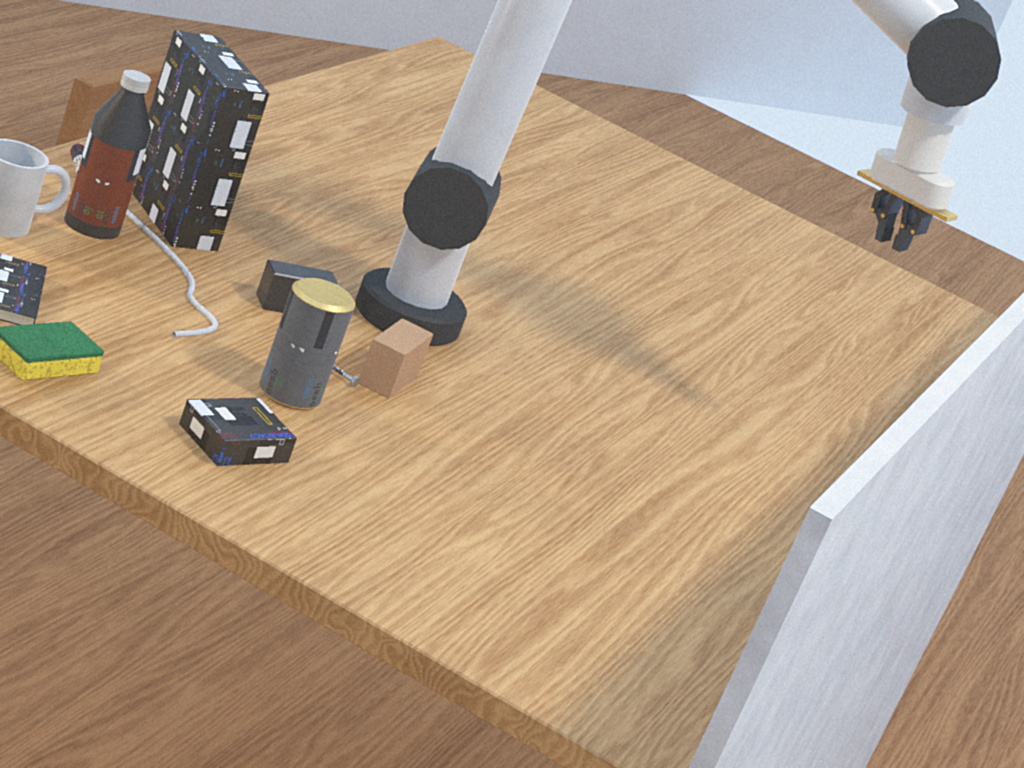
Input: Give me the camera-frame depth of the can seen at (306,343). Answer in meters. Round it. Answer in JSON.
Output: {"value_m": 2.4}
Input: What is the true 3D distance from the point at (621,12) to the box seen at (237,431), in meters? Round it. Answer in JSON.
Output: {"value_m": 4.6}
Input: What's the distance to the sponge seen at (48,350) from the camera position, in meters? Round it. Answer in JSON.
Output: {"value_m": 2.3}
